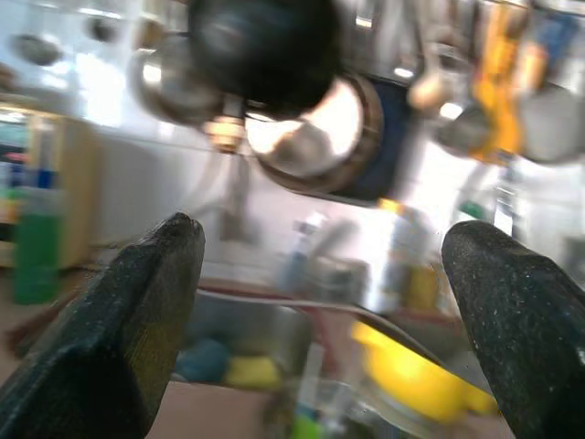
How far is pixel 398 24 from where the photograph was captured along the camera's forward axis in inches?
30.00

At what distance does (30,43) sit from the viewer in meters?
0.730

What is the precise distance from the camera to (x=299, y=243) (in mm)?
737

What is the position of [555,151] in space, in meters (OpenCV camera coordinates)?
(0.578, -0.139, 0.802)

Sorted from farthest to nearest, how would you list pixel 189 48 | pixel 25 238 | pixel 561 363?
pixel 189 48 → pixel 25 238 → pixel 561 363

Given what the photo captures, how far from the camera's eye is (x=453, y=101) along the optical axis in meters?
0.738

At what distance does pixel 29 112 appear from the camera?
582 millimetres

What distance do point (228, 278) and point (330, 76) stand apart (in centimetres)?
46.2

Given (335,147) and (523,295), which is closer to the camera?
(523,295)

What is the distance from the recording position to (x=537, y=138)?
0.795 meters

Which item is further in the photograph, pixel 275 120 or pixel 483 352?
pixel 275 120

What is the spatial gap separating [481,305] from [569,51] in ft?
3.122

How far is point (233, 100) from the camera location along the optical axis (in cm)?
64.8

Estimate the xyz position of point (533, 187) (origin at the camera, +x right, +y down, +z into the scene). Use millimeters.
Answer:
(551, -63, 834)

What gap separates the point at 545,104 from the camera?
2.593ft

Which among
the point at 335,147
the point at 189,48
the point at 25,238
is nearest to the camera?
the point at 25,238

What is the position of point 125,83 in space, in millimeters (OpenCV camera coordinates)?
(-344, -272, 762)

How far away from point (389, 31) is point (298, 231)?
461 mm

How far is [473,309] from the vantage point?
8.6 centimetres

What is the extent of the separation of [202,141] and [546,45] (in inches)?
29.28

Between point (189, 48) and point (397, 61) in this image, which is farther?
point (397, 61)

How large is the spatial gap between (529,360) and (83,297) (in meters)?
0.080

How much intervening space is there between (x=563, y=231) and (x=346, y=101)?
23.66 inches
